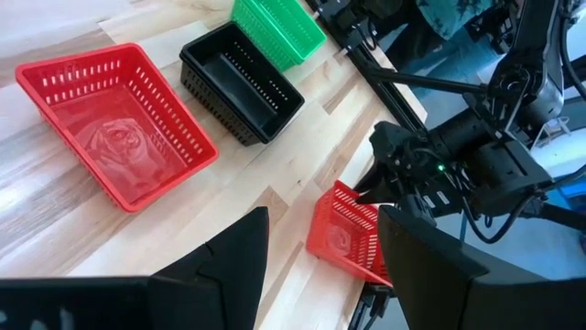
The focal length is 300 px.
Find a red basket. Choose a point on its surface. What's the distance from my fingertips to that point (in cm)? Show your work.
Where the fingertips would meet: pixel (323, 220), depth ≈ 11.0 cm
Red basket: pixel (104, 97), depth ≈ 33.7 cm
Forward = object depth − fingertip depth = 33.7 − 11.0 = 22.7 cm
Right of the fingertips ≈ -22.9 cm
Down from the fingertips ≈ -10.0 cm
Total distance = √(forward² + right² + down²) = √(22.7² + (-22.9)² + (-10.0)²) = 33.8 cm
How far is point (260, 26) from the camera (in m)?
0.478
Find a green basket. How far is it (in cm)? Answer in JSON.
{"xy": [279, 36], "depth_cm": 47.4}
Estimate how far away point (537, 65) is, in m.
0.323
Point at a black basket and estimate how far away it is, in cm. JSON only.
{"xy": [231, 77], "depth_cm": 46.1}
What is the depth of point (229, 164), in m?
0.415
